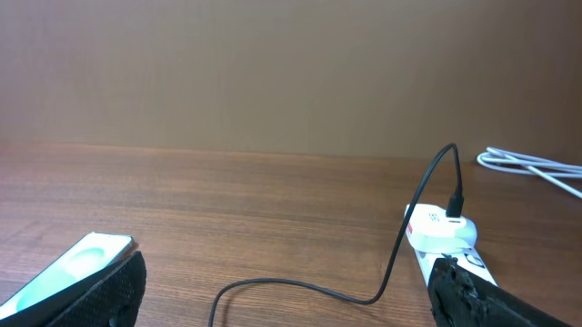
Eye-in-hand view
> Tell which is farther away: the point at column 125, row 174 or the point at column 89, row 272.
The point at column 125, row 174, by depth.
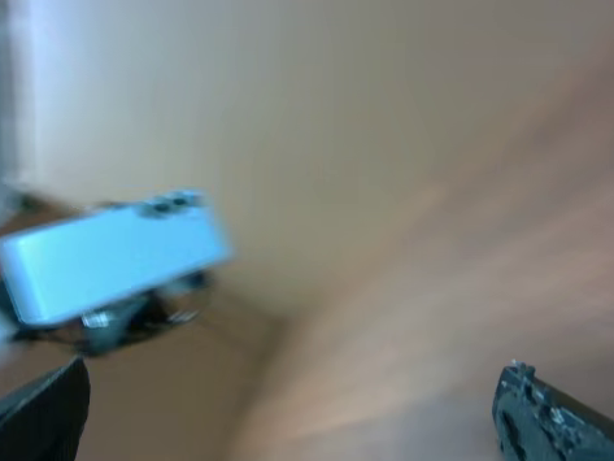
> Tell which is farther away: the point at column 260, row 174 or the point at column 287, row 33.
The point at column 260, row 174, by depth.
